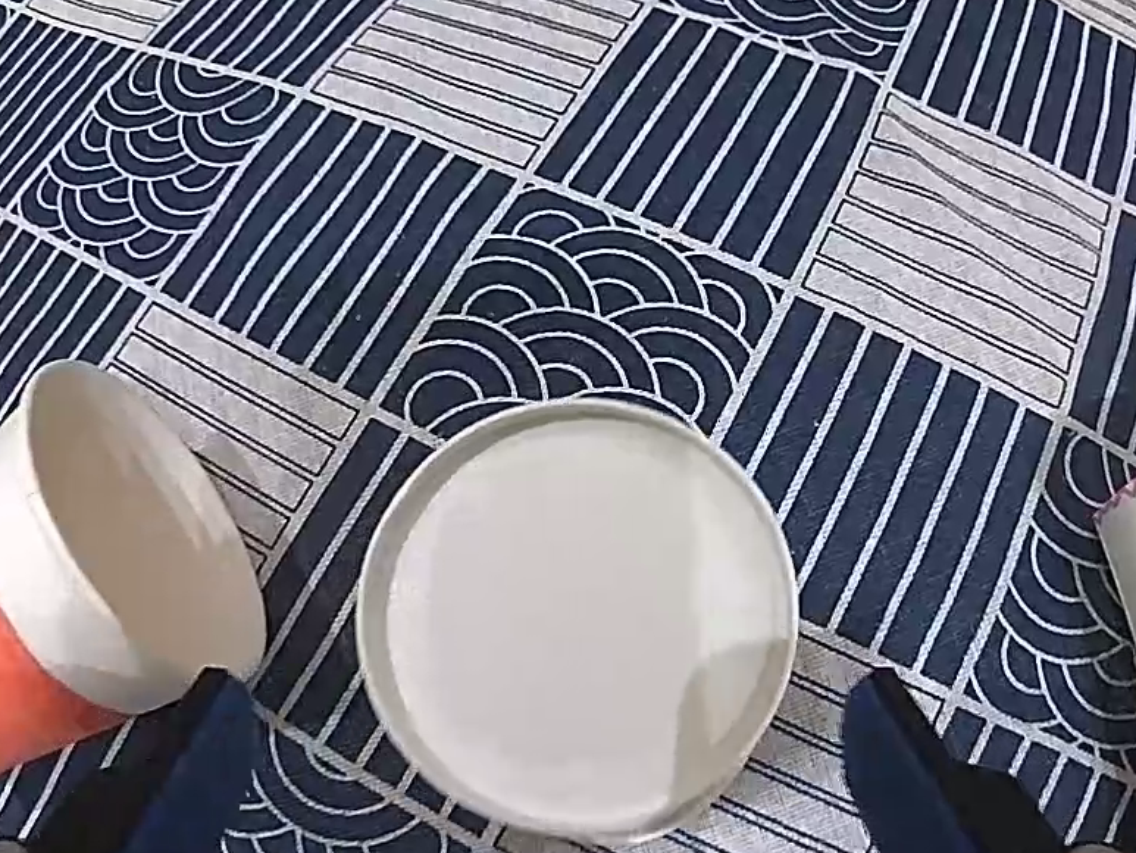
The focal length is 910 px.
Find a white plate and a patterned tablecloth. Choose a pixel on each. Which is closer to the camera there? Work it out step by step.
White plate: at (579, 616), depth ≈ 10.5 cm
Patterned tablecloth: at (547, 106), depth ≈ 23.8 cm
Depths: 10.5 < 23.8
Closer to the camera: white plate
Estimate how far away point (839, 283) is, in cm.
21.3
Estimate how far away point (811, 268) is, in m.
0.215
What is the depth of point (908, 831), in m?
0.089
